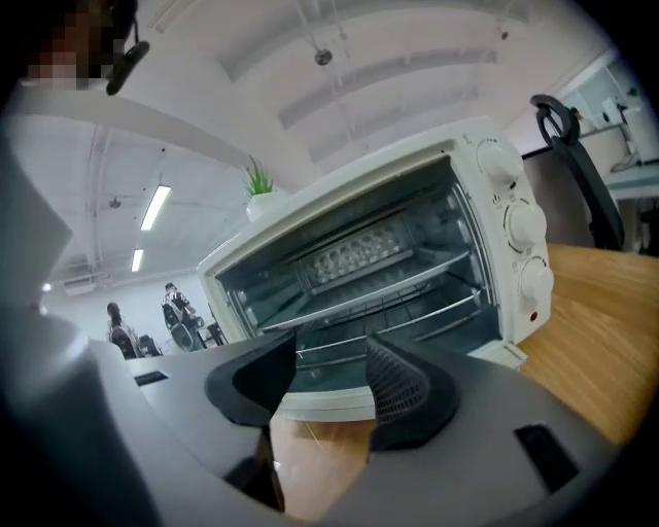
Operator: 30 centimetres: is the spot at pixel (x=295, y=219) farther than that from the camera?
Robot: nope
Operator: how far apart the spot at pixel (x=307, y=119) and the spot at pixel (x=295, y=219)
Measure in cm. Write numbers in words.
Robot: three hundred forty-five centimetres
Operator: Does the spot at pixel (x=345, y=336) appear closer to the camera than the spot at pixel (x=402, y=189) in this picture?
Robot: nope
